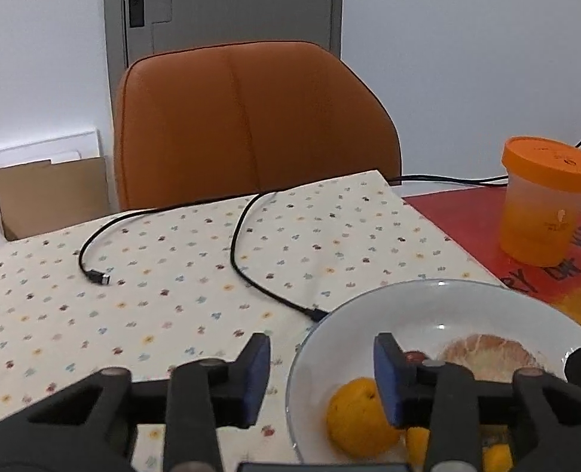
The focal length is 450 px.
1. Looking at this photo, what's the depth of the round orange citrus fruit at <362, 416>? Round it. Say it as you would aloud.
twenty centimetres
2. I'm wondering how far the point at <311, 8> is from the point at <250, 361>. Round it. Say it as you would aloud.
one hundred sixty-six centimetres
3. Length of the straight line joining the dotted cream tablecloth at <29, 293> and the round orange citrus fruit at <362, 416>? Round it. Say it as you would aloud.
thirty-one centimetres
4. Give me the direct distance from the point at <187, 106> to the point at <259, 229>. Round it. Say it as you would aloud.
twenty-three centimetres
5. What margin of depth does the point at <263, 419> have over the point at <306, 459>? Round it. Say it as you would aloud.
six centimetres
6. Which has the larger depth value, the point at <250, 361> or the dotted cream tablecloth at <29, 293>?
the dotted cream tablecloth at <29, 293>
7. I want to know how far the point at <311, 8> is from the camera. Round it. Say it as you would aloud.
one hundred fifty-two centimetres
